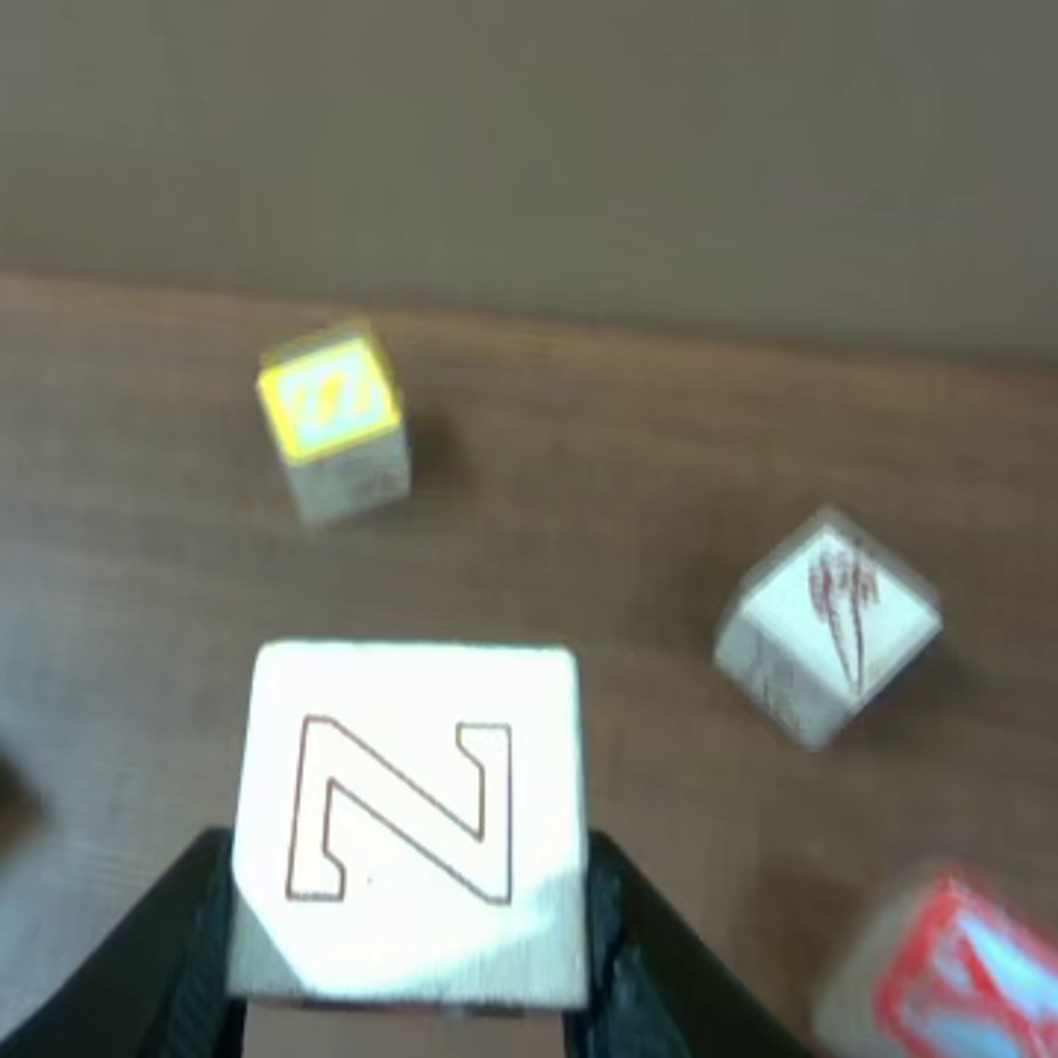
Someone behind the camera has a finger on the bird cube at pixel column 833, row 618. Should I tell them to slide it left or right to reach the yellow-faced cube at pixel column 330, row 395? left
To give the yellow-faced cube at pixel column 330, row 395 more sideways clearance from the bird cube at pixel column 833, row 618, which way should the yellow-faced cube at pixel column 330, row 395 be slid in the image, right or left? left
